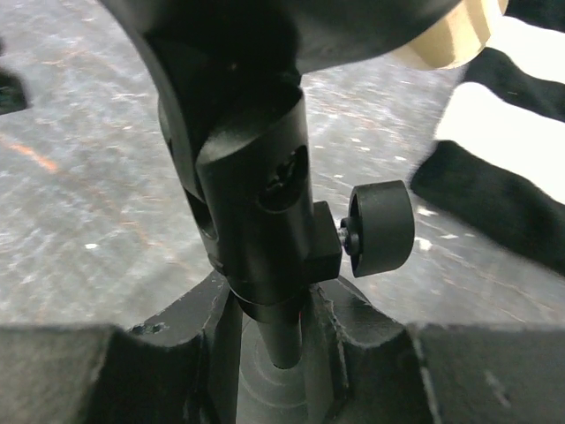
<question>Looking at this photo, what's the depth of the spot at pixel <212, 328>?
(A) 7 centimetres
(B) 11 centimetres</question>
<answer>A</answer>
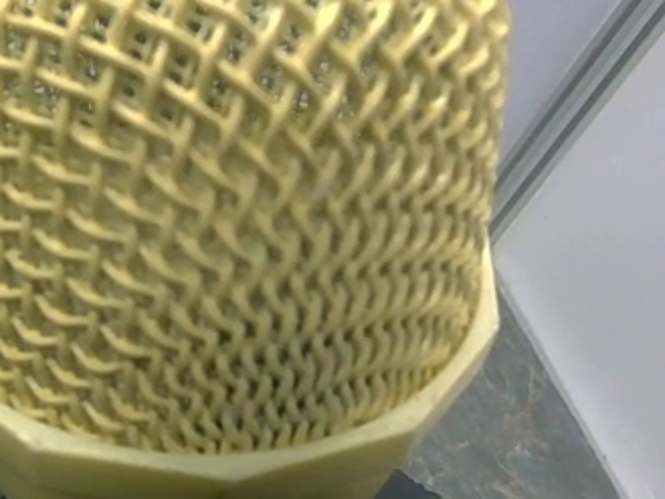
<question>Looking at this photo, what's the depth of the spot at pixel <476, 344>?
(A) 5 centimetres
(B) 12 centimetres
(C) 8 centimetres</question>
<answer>C</answer>
